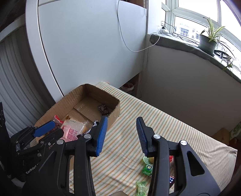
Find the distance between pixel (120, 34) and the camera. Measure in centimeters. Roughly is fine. Roughly 38 centimeters from the viewpoint.
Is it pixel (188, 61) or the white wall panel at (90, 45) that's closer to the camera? The nearer one is the white wall panel at (90, 45).
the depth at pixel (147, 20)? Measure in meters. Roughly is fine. 0.46 meters.
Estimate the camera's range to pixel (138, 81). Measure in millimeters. The camera is 828 millimeters from pixel (138, 81).
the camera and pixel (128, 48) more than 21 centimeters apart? yes
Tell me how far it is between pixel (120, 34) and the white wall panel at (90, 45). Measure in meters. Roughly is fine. About 0.17 meters.
